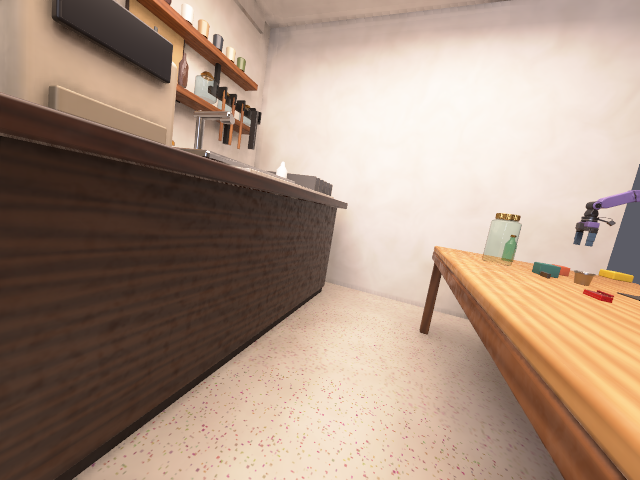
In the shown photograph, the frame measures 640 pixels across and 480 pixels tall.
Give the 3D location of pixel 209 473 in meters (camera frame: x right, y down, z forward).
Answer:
(-0.374, 0.790, 0.823)

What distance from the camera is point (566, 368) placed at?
329 millimetres

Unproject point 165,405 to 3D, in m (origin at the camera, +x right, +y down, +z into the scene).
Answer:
(-0.654, 0.701, 1.030)

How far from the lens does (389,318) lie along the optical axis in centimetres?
236.2

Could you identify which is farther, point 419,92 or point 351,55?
point 351,55

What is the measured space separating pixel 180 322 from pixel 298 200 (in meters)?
1.10

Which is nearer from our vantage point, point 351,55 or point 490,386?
point 490,386

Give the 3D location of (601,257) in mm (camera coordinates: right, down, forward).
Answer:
(2611, 162, 2256)

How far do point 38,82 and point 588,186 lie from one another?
3.67m

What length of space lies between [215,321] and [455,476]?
119.4 cm

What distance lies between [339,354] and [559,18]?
3.56m

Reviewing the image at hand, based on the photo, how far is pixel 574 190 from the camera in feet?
7.52

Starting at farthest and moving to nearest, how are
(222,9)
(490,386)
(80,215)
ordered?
(222,9) → (490,386) → (80,215)

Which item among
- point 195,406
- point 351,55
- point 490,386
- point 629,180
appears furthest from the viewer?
point 351,55

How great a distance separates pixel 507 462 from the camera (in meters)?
1.04

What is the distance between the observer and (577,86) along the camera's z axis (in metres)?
2.24

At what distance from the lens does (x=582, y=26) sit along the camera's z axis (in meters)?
2.20

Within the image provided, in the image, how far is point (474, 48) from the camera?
2.50 metres

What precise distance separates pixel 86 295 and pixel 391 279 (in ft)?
8.97

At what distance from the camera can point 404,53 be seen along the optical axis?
8.952 feet

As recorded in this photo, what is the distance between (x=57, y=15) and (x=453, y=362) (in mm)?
2544

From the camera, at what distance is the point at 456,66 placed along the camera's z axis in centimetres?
256.2
